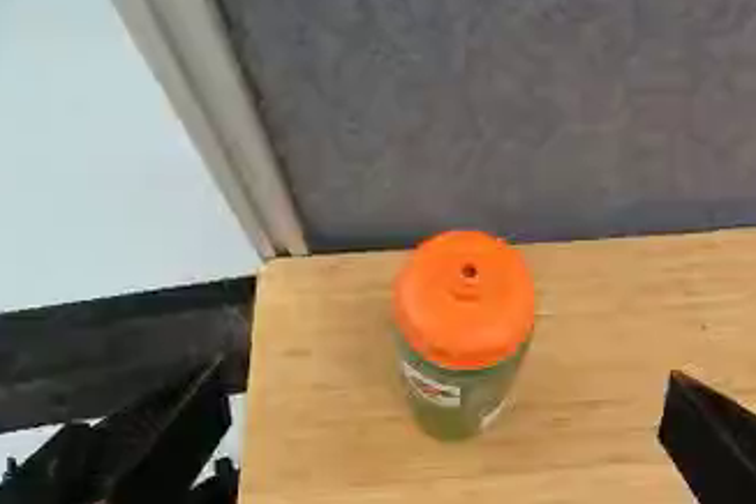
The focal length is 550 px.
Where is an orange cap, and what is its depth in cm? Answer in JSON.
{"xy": [461, 294], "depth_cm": 24.9}
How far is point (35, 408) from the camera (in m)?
1.08
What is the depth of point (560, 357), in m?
0.45
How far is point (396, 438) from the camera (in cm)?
42.0
